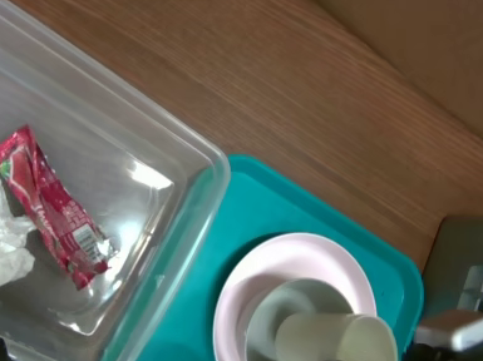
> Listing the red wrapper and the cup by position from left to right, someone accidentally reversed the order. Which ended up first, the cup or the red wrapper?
The cup
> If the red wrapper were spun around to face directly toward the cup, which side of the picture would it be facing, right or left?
Right
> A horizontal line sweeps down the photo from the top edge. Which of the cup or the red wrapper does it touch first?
The red wrapper
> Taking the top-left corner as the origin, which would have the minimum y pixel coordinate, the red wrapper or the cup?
The red wrapper
